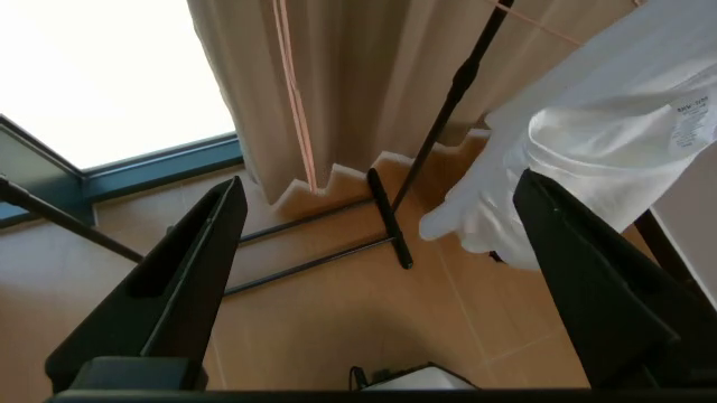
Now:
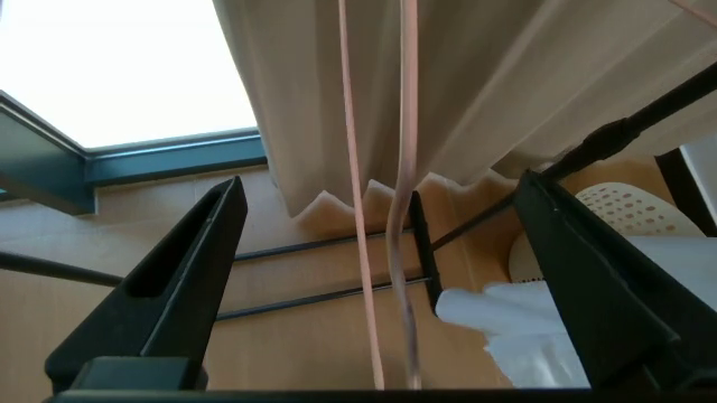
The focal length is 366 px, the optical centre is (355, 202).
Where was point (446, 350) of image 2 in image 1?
[416, 295]
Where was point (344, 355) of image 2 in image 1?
[331, 311]
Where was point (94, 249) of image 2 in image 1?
[99, 255]
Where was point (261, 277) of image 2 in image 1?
[250, 257]
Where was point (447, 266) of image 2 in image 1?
[408, 227]
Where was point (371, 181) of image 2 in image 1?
[334, 165]
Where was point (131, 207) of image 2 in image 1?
[127, 216]
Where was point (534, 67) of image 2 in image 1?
[434, 45]
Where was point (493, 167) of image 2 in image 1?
[434, 139]
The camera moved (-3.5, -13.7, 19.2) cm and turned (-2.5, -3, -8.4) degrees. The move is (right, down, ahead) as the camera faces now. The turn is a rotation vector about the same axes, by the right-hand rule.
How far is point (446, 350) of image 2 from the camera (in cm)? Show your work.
Match in image 1: (416, 295)
Lens distortion: small
Corrected for the turn = (416, 295) rotated by (2.5, 3, 8.4) degrees = (422, 288)
Disparity in y = 288 - 350 = -62 px
Pixels from centre = 288 - 202 = 86 px
Depth = (focal length * move down - pixels from centre * move ahead) / disparity = (366 * (-13.7) - 86 * 19.2) / (-62) = (-5014.2 - 1651.2) / (-62) = -6665.4 / (-62) = 107.5 cm
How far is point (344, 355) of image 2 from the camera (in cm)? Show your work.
Match in image 1: (331, 311)
Lens distortion: small
Corrected for the turn = (331, 311) rotated by (2.5, 3, 8.4) degrees = (336, 290)
Disparity in y = 290 - 355 = -65 px
Pixels from centre = 290 - 202 = 88 px
Depth = (focal length * move down - pixels from centre * move ahead) / disparity = (366 * (-13.7) - 88 * 19.2) / (-65) = (-5014.2 - 1689.6) / (-65) = -6703.8 / (-65) = 103.1 cm
